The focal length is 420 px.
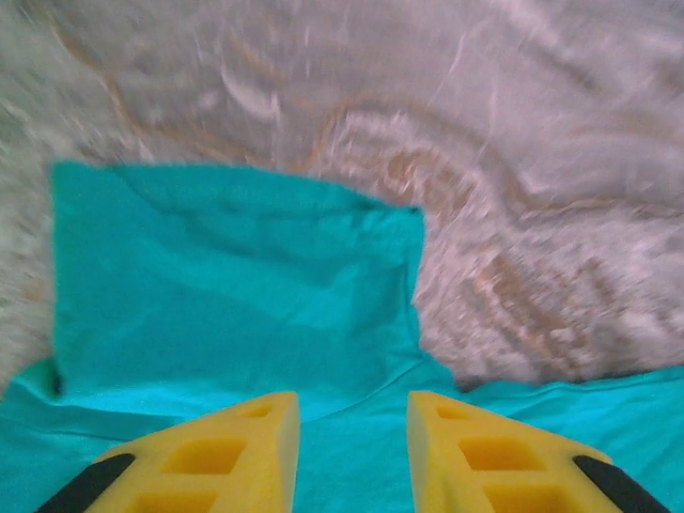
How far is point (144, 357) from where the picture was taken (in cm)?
16.0

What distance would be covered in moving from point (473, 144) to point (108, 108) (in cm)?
17.8

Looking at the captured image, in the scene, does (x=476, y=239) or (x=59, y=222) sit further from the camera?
(x=476, y=239)

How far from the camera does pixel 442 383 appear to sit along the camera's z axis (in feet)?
0.689

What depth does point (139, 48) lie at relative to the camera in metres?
0.181

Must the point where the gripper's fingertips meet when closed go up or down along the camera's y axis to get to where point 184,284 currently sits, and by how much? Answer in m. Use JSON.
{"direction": "up", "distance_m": 0.023}

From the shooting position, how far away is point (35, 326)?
0.533 feet

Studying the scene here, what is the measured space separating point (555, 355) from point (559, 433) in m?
0.042

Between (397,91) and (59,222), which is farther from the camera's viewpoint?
(397,91)

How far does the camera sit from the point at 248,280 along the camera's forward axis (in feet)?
0.608

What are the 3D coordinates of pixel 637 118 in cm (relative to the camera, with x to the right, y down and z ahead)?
(18.7, -9.0, 26.7)

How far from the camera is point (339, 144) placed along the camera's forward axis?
0.205 meters

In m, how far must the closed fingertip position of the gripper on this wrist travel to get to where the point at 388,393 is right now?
0.112

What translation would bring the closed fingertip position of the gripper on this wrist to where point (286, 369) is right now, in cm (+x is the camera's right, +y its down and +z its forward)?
(-2.8, 1.4, 9.2)

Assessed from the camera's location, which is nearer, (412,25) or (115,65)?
(115,65)

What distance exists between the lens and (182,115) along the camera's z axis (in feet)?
0.604

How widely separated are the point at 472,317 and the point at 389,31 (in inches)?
6.15

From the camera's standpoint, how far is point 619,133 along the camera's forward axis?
261mm

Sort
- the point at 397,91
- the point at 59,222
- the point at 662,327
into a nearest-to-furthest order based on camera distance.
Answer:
the point at 59,222
the point at 397,91
the point at 662,327

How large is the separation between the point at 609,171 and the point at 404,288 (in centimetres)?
15.8

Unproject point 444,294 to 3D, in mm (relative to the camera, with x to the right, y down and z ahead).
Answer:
(50, 19, 217)

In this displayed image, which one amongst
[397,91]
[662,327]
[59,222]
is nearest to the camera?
[59,222]

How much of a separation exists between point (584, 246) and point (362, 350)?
150mm

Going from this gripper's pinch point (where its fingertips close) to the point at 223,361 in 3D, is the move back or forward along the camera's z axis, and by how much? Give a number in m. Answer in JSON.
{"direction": "forward", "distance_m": 0.081}

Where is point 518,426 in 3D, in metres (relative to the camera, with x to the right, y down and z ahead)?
(0.030, 0.030, 0.073)

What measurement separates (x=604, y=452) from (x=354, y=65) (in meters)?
0.254

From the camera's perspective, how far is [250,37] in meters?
0.196
